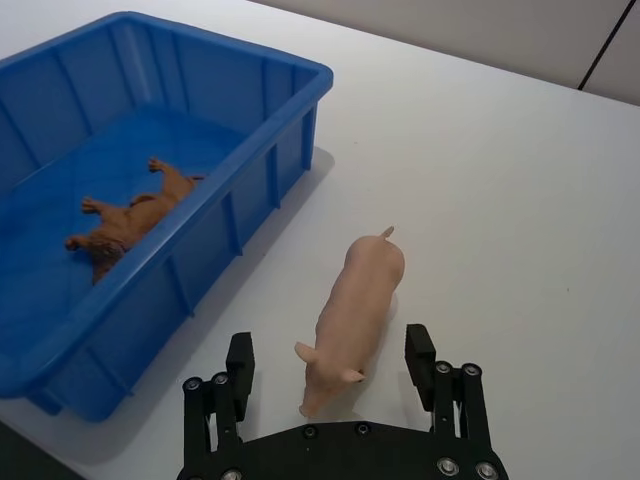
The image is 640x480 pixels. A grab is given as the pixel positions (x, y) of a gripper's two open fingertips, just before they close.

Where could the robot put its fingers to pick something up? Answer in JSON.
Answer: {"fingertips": [[300, 318], [397, 360]]}

